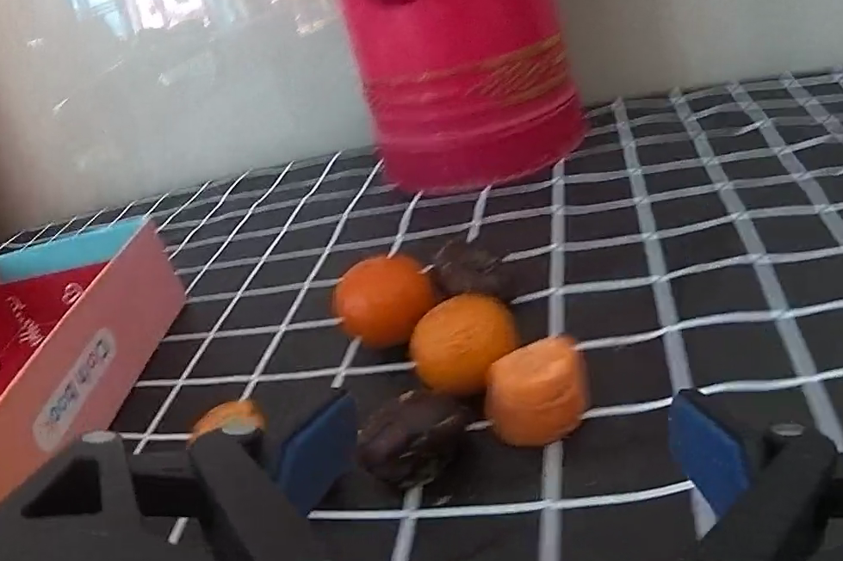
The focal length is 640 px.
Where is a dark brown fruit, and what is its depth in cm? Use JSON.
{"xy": [408, 442], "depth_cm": 19.4}
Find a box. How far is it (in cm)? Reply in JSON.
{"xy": [30, 306], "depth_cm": 35.6}
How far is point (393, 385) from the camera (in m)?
0.255
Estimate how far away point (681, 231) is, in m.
0.312
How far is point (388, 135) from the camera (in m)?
0.420
